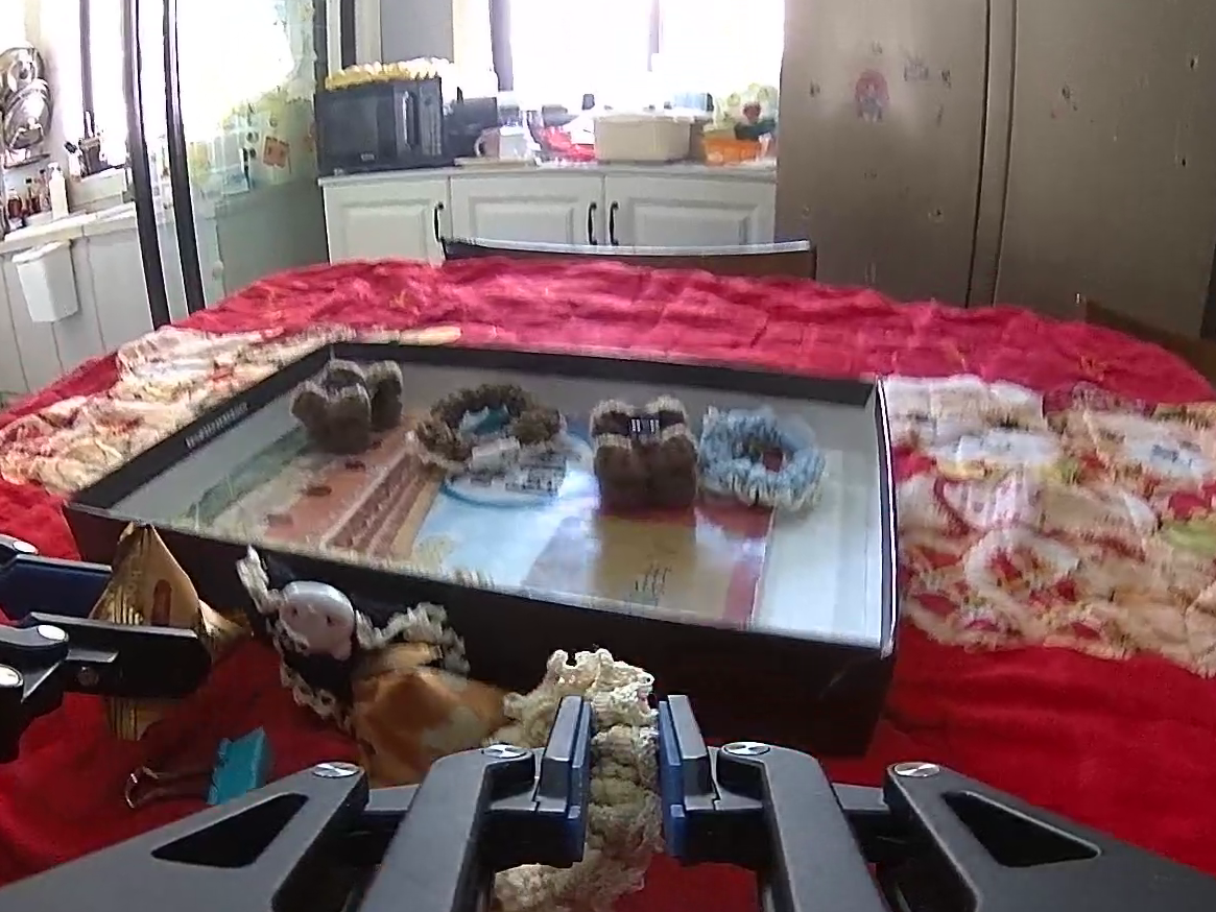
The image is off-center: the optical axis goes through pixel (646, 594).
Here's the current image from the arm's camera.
Q1. Where in 3D space is the blue scrunchie, relative to the camera? Use the camera axes x right, y down, z forward and give the answer in centimetres.
A1. [4.8, -4.1, 35.0]

Q2. Can you work out the 3D position of the brown plush hair clip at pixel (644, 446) relative to the camera? Please use x right, y down, z forward and give the numbers in centimetres.
A2. [0.7, -3.3, 31.7]

